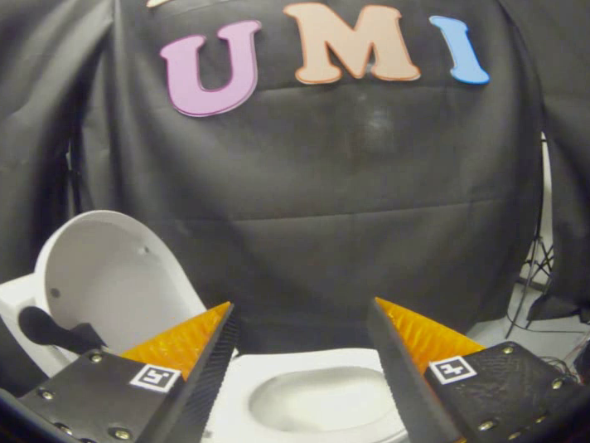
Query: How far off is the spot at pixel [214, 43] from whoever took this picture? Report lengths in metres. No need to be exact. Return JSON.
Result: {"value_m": 0.60}
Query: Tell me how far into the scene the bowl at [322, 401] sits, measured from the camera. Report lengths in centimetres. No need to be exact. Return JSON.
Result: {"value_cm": 44}
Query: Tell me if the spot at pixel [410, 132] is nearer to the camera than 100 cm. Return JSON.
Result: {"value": true}
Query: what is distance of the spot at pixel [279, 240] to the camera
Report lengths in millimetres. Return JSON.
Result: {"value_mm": 712}
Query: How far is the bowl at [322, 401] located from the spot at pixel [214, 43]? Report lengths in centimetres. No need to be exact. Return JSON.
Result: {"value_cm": 106}
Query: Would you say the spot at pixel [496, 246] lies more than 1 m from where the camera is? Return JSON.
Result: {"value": false}
